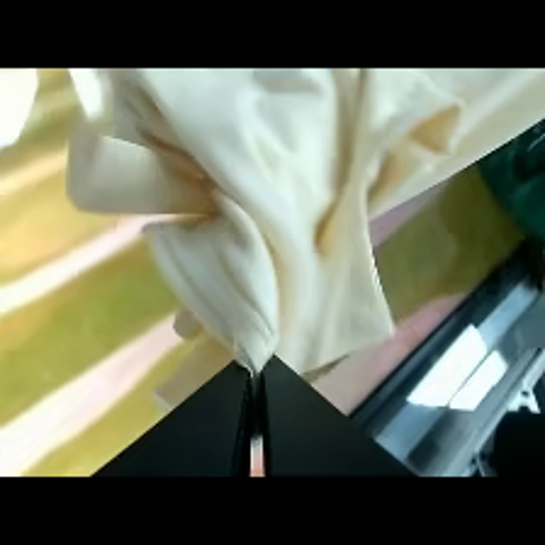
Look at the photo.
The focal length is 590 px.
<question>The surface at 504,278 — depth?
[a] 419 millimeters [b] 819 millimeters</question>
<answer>b</answer>
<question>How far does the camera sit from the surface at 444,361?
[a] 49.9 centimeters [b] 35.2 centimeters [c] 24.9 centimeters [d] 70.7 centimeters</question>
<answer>d</answer>
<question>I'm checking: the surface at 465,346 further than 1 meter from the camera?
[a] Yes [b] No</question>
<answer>b</answer>
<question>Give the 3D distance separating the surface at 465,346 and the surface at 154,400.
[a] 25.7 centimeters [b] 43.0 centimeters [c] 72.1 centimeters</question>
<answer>b</answer>
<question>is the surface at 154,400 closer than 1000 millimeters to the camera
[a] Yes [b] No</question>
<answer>a</answer>
